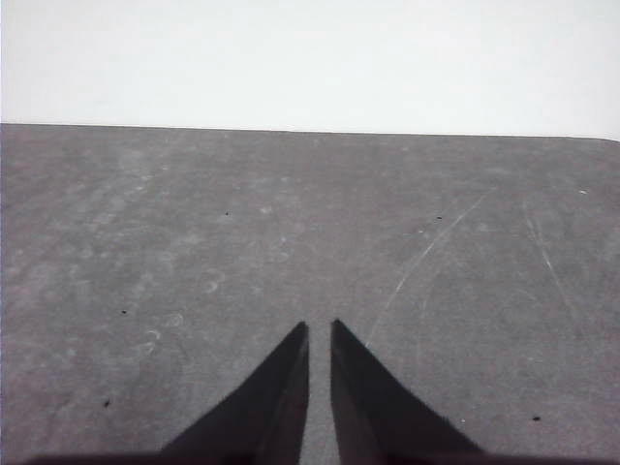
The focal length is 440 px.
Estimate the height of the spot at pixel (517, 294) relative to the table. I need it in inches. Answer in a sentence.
Its height is 0.0 inches.
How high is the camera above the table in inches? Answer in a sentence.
The camera is at 8.6 inches.
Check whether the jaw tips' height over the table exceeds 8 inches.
No
